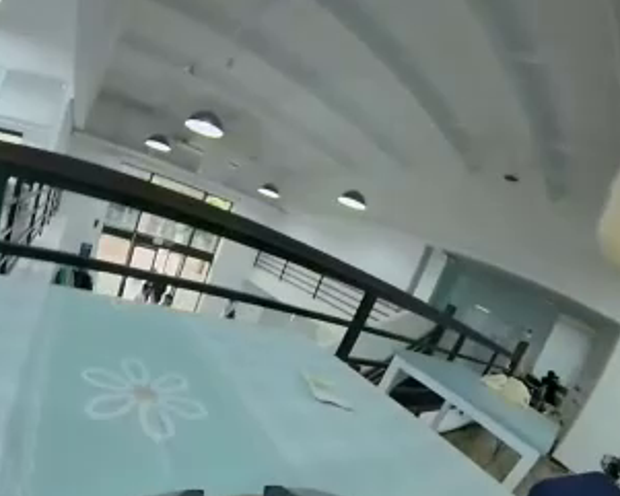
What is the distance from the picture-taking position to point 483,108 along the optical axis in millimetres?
3923

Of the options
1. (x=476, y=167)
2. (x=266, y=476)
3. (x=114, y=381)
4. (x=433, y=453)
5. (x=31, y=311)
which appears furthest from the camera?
(x=476, y=167)

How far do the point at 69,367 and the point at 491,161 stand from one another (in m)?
5.928

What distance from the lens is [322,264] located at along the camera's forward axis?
1.126 metres

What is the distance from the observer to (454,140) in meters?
4.979

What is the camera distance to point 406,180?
255.48 inches

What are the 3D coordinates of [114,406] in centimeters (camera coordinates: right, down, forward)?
(-20.0, 15.7, 24.8)

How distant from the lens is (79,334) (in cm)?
35.2

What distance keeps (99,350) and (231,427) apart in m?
0.212

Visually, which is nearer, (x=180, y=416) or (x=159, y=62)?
(x=180, y=416)

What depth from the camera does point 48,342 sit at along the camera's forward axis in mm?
297

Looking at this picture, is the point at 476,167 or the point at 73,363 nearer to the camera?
the point at 73,363

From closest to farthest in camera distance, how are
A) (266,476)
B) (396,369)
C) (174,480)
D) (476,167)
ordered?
(174,480) < (266,476) < (396,369) < (476,167)

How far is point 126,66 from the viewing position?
4.825 m

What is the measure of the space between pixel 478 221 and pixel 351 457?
231.92 inches

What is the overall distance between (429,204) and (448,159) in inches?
35.38

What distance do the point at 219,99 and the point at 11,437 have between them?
6.444 m

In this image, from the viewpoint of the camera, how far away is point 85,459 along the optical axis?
0.541 ft

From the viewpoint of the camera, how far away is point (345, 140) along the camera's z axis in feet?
20.696

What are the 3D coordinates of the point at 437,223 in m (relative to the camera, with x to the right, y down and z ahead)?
(2.332, -0.509, 5.892)

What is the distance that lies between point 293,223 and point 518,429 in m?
6.689

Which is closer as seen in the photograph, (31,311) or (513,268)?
(31,311)

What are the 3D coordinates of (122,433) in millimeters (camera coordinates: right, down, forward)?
(-172, 167, 217)
